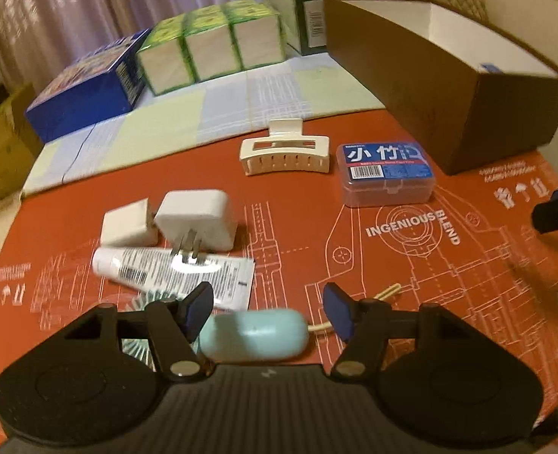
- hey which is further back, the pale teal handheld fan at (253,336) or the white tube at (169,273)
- Looks like the white tube.
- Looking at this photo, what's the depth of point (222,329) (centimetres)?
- Looks like 16.3 centimetres.
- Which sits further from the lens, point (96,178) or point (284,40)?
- I think point (284,40).
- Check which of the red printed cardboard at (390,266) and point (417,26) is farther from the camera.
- The more distant is point (417,26).
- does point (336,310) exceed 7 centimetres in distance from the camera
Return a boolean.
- true
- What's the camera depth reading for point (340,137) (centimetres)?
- 30.1 centimetres.
